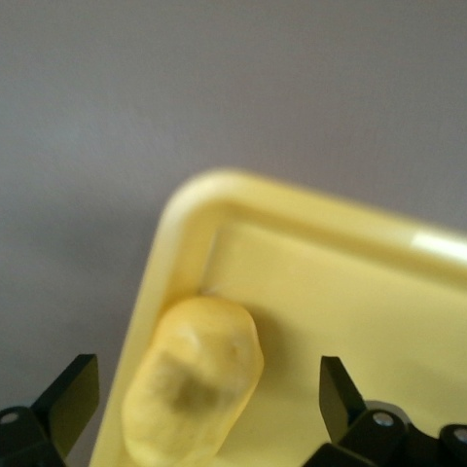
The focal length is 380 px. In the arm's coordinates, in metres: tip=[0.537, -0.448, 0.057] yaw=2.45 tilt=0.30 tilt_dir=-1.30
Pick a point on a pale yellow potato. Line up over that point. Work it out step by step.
Pale yellow potato: pixel (197, 384)
Spot straight below the gripper: (229, 362)
Gap right in the image ≈ -0.016 m
Gap up in the image ≈ -0.011 m
Image right, in the arm's axes = (cos(yaw), sin(yaw)) = (cos(2.45), sin(2.45)) = (-0.770, 0.638)
Image up, in the arm's axes = (-sin(yaw), cos(yaw)) = (-0.638, -0.770)
Move = gap right × image right + gap up × image up = -0.016 × (-0.770, 0.638) + (-0.011) × (-0.638, -0.770) = (0.019, -0.002) m
Goal = tip + move = (0.537, -0.448) + (0.019, -0.002) = (0.556, -0.450) m
Distance to move = √(0.019² + (-0.002)²) = 0.019 m
Lined up to begin with (within 0.02 m)? 0.019 < 0.02, so yes
